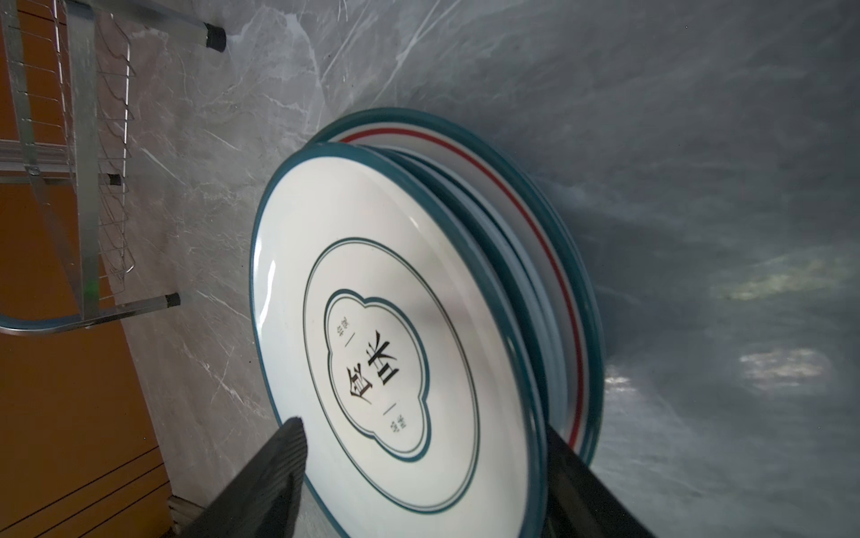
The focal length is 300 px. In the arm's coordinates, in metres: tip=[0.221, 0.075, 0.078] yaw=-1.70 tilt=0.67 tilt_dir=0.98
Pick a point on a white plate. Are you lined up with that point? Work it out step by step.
White plate: pixel (395, 359)
Spot straight below the gripper: (441, 405)
Gap right in the picture ~ -0.025 m
Gap up in the picture ~ 0.006 m
Picture right, in the arm's axes = (cos(yaw), sin(yaw)) = (cos(-1.70), sin(-1.70)) = (-0.129, -0.992)
Picture up, in the arm's axes = (-sin(yaw), cos(yaw)) = (0.992, -0.129)
Move = gap right * picture right + gap up * picture up = -0.025 * (-0.129, -0.992) + 0.006 * (0.992, -0.129) = (0.009, 0.024) m
New position = tip + move = (0.221, 0.075) + (0.009, 0.024) = (0.230, 0.099) m
Distance to move = sqrt(0.009**2 + 0.024**2) = 0.026 m
Lined up (within 0.02 m)? 0.026 >= 0.02, so no
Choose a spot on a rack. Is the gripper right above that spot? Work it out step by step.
Rack: pixel (85, 163)
Spot straight below the gripper: (441, 405)
Gap right in the picture ~ -0.297 m
Gap up in the picture ~ 0.094 m
Picture right, in the arm's axes = (cos(yaw), sin(yaw)) = (cos(-1.70), sin(-1.70)) = (-0.129, -0.992)
Picture up, in the arm's axes = (-sin(yaw), cos(yaw)) = (0.992, -0.129)
Move = gap right * picture right + gap up * picture up = -0.297 * (-0.129, -0.992) + 0.094 * (0.992, -0.129) = (0.132, 0.282) m
New position = tip + move = (0.221, 0.075) + (0.132, 0.282) = (0.353, 0.357) m
Distance to move = sqrt(0.132**2 + 0.282**2) = 0.311 m
Lined up (within 0.02 m)? 0.311 >= 0.02, so no
